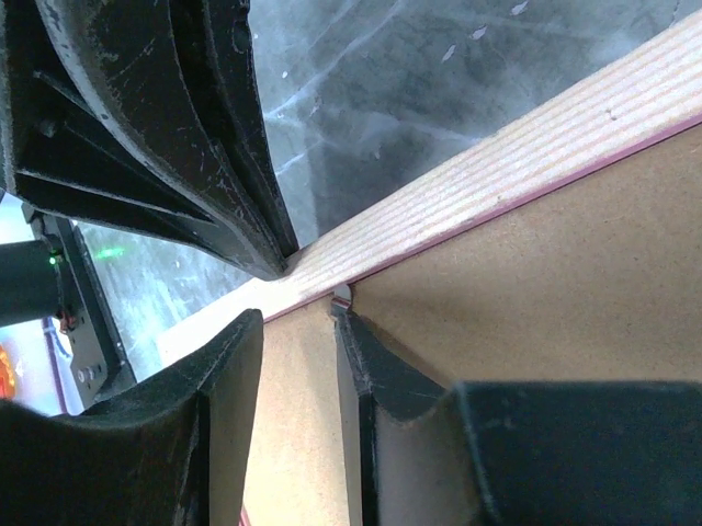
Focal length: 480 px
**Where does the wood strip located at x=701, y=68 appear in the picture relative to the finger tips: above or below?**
above

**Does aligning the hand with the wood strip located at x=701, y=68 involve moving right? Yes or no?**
yes

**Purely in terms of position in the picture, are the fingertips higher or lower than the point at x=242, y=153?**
lower

